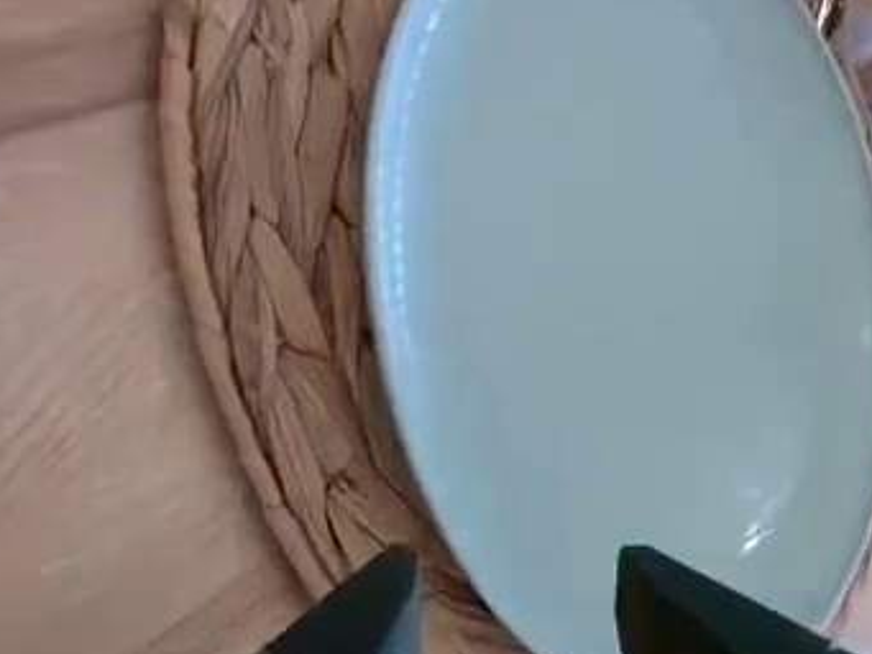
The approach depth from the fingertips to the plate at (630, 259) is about 7 inches.
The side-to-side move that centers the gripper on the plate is 2 inches right.
